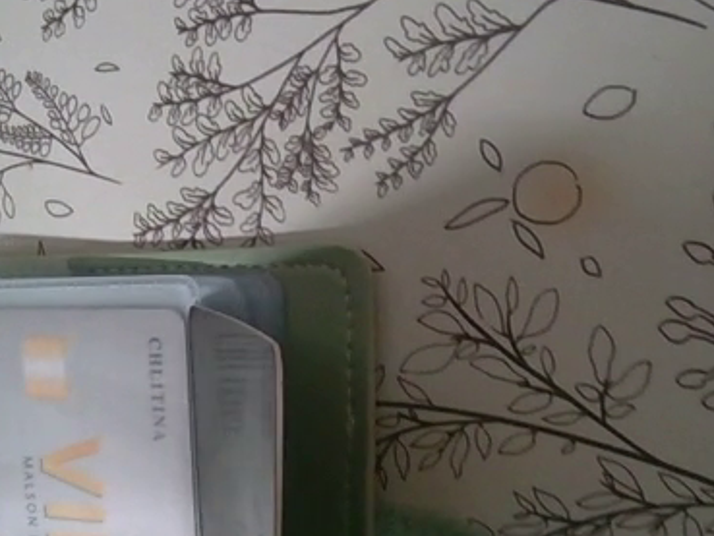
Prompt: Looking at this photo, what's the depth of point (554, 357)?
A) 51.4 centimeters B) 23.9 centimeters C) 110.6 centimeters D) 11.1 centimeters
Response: D

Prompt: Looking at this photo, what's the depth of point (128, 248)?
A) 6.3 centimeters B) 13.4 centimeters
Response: B

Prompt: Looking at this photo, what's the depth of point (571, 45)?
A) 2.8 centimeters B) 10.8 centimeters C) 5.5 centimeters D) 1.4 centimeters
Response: B

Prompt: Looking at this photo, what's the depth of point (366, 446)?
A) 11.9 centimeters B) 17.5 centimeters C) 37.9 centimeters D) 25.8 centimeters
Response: A

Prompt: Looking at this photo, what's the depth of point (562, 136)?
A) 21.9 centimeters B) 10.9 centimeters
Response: B

